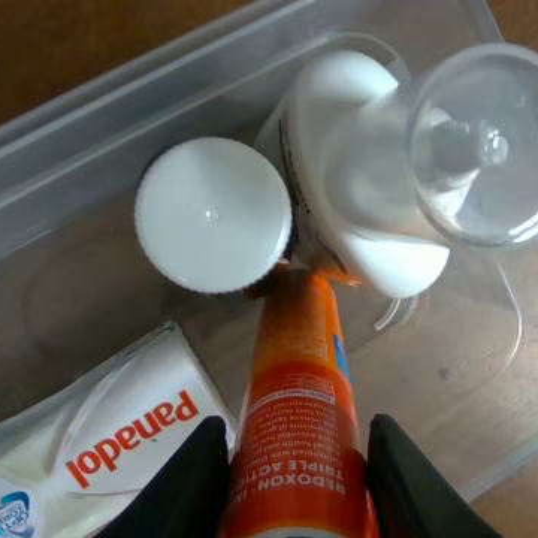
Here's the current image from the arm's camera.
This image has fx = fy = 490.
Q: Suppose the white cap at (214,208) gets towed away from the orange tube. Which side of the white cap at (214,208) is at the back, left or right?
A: right
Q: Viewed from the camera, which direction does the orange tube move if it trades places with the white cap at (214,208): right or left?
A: left
